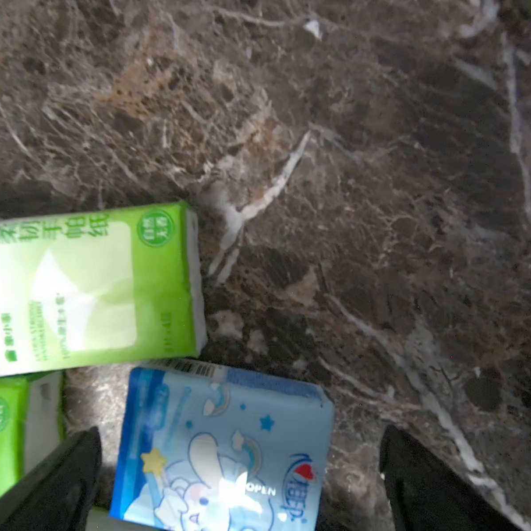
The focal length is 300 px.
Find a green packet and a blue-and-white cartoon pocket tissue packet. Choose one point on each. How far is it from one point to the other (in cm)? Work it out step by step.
Green packet: at (95, 288), depth: about 10.0 cm
Blue-and-white cartoon pocket tissue packet: at (225, 441), depth: about 10.1 cm
Difference across the image: about 6.5 cm
Depth difference = 10.1 - 10.0 = 0.1 cm
Straight-line distance = sqrt(difference across the image^2 + depth difference^2) = sqrt(6.5^2 + 0.1^2) = 6.5 cm
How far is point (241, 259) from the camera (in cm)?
12.7
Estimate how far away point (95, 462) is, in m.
0.09
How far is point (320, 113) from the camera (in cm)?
12.5
